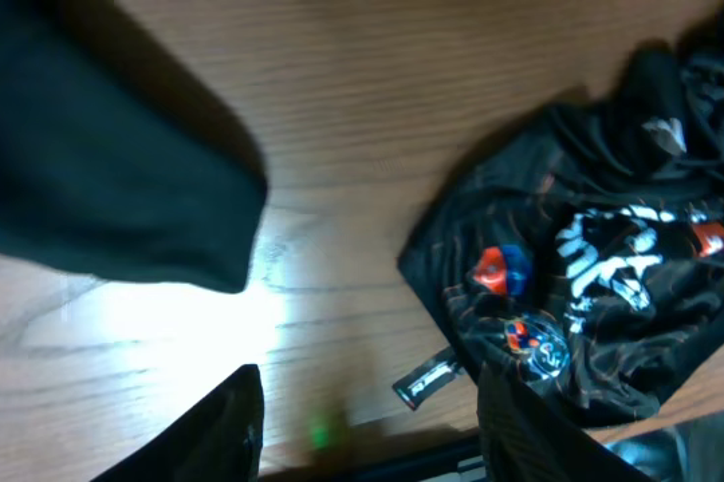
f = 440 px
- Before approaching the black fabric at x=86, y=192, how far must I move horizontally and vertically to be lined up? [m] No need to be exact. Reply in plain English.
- The planar move that aligns the end effector with the black fabric at x=86, y=192 is 0.14 meters to the left and 0.00 meters up.
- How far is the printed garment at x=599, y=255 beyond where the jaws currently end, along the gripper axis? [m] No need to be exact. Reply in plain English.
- For the fingertips to be even with the printed garment at x=599, y=255, the arm must advance 0.17 meters.
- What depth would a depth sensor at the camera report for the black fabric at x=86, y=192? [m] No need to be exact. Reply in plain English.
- The distance from the camera to the black fabric at x=86, y=192 is 0.21 meters.
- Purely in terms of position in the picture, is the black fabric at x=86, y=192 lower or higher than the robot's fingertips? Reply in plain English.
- The black fabric at x=86, y=192 is higher in the picture.
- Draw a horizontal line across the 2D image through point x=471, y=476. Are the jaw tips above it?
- Yes.
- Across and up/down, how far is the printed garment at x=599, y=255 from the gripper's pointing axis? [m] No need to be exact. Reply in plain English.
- The in-plane displacement from the gripper axis to the printed garment at x=599, y=255 amounts to 0.15 meters to the right and 0.05 meters down.
